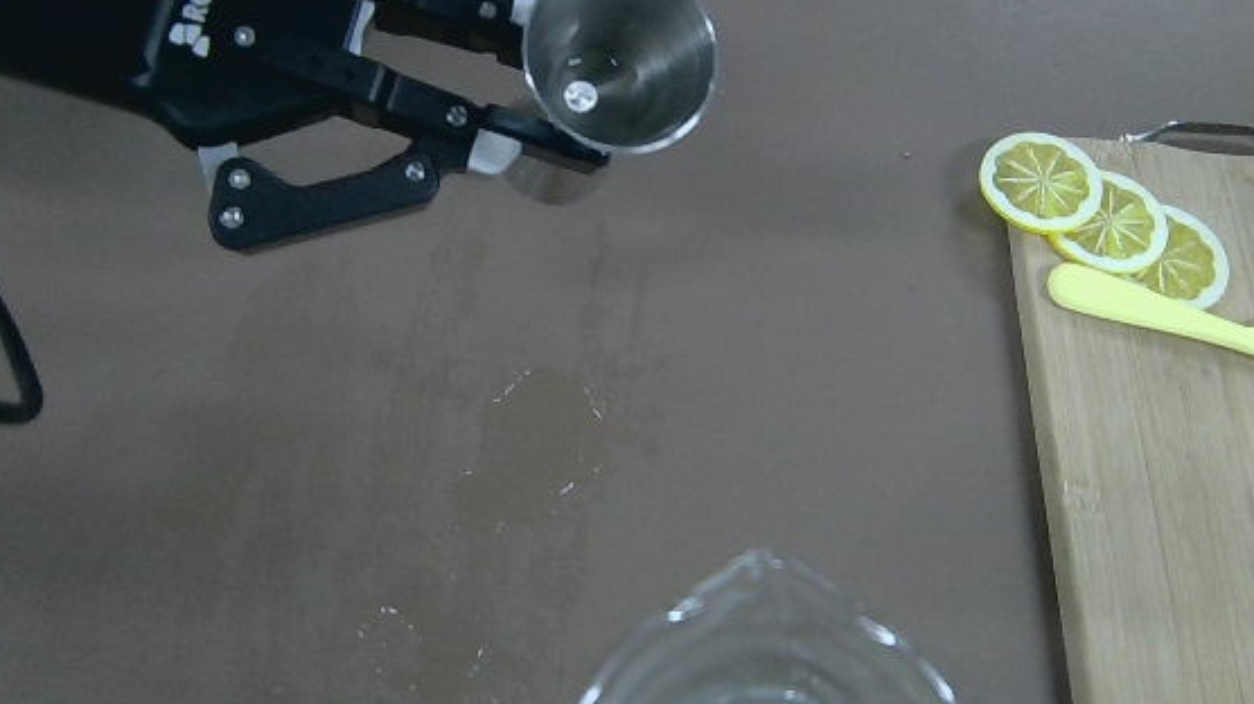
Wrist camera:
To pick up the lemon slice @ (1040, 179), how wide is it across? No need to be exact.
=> The breadth of the lemon slice @ (1040, 179) is about 2 in.
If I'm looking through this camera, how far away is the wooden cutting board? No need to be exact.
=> The wooden cutting board sits 17 in from the camera.
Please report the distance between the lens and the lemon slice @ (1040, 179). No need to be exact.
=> The depth of the lemon slice @ (1040, 179) is 20 in.
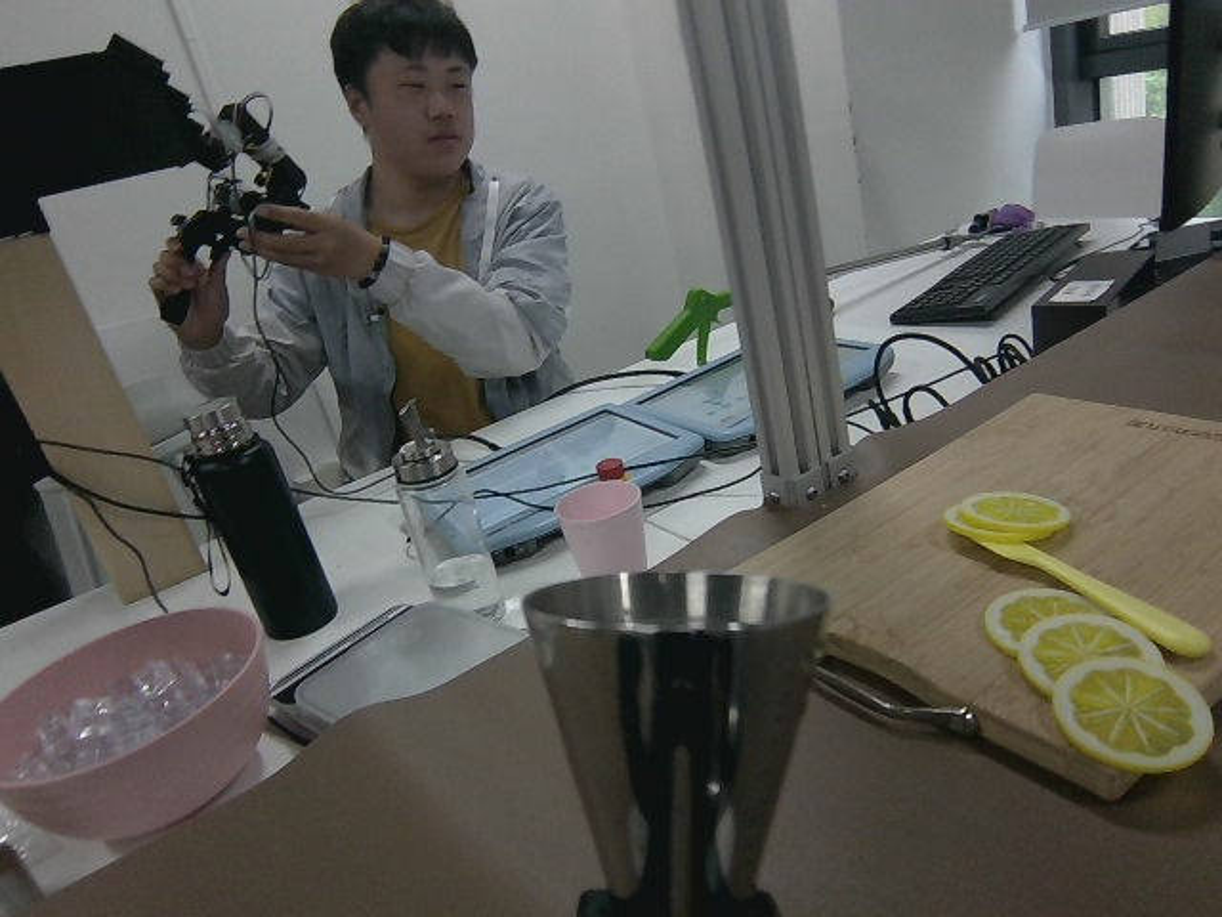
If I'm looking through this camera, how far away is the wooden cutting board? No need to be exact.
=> The wooden cutting board sits 21 in from the camera.
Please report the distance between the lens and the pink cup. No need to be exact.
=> The depth of the pink cup is 31 in.
